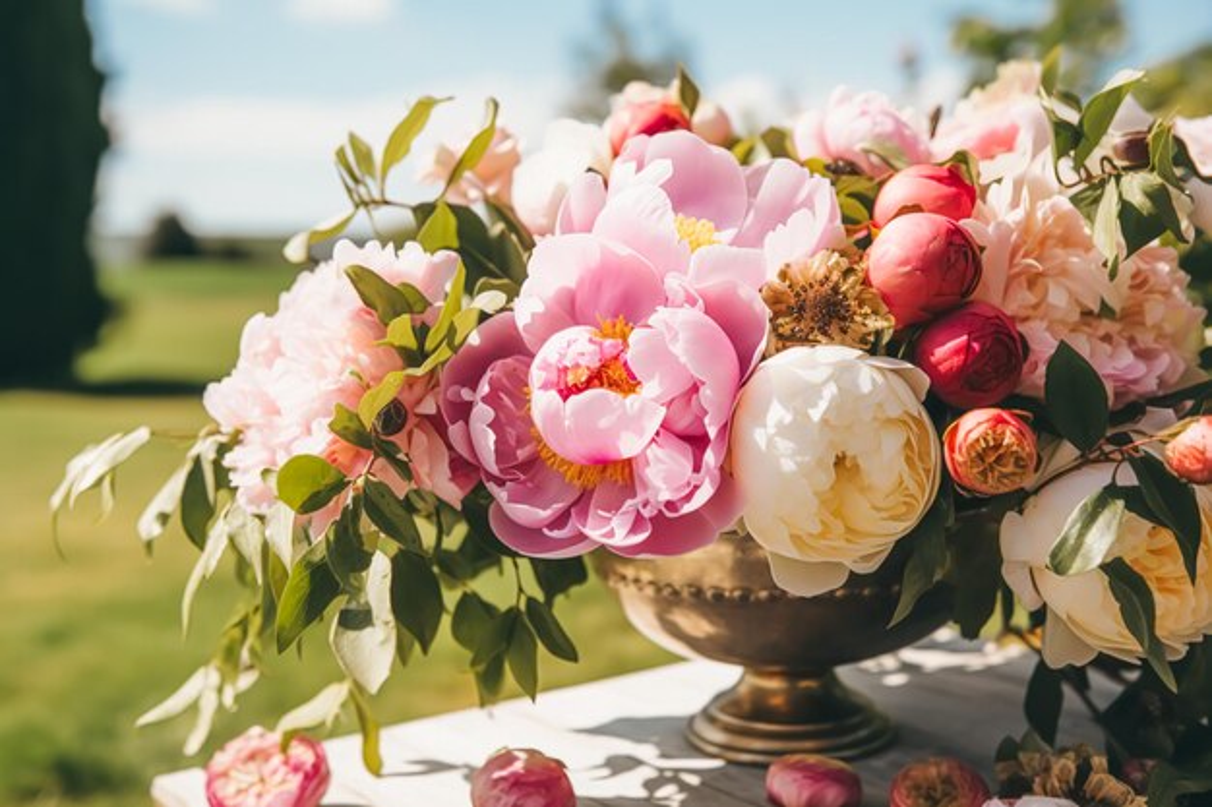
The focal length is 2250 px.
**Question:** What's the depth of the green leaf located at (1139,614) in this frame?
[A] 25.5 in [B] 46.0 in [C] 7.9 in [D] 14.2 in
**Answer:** [B] 46.0 in

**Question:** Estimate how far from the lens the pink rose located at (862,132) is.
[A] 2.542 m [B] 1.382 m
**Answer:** [B] 1.382 m

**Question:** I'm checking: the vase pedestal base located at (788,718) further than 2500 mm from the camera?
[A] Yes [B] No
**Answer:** [B] No

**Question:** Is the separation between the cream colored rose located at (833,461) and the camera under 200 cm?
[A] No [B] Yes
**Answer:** [B] Yes

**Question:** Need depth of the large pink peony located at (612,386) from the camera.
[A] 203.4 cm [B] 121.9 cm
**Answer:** [B] 121.9 cm

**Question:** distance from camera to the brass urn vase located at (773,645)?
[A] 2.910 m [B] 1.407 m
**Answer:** [B] 1.407 m

